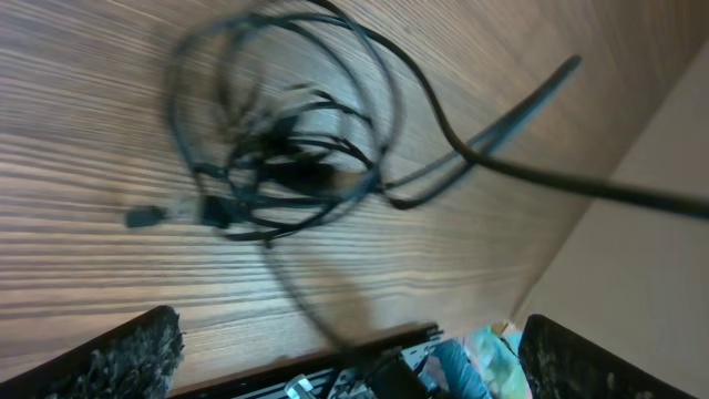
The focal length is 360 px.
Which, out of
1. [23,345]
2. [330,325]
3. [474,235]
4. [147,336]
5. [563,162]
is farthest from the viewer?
[563,162]

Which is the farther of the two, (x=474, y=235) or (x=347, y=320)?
(x=474, y=235)

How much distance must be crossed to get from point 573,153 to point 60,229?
2.148ft

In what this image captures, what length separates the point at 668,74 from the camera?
663mm

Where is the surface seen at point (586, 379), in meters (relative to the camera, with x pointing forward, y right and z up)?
(0.070, 0.045, -0.035)

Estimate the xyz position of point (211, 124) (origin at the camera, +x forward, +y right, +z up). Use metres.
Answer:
(0.220, -0.088, 0.047)

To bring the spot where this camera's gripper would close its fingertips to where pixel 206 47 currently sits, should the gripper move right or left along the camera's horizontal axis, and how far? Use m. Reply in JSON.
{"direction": "left", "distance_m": 0.081}

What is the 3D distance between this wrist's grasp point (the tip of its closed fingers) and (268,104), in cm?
17.9

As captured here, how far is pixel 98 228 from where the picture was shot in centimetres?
21.2

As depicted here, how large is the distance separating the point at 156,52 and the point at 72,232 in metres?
0.11

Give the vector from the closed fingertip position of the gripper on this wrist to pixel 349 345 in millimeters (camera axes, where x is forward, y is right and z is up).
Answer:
(376, -6, -156)

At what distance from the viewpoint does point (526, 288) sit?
838mm

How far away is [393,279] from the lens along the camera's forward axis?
17.76 inches

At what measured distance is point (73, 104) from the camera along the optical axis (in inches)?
6.91

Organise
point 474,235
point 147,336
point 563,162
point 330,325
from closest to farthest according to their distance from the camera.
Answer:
point 147,336 → point 330,325 → point 474,235 → point 563,162

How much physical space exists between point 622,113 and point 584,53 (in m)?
0.26

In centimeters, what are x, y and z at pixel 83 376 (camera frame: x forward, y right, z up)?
(6.2, -4.8, -3.1)

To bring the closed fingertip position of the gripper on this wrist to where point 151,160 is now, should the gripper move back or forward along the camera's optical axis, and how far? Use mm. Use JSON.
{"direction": "forward", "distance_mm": 115}

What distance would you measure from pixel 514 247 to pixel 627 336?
353 millimetres

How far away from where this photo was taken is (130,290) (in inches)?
9.66

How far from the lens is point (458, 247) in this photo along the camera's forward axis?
0.51 metres

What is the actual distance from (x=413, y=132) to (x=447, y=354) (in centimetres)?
53.4

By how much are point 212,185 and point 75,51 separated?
0.335 ft

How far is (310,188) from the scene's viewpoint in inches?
11.55

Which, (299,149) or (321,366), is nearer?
(299,149)

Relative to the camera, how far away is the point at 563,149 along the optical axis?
0.55 m

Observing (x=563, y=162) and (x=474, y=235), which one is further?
(x=563, y=162)
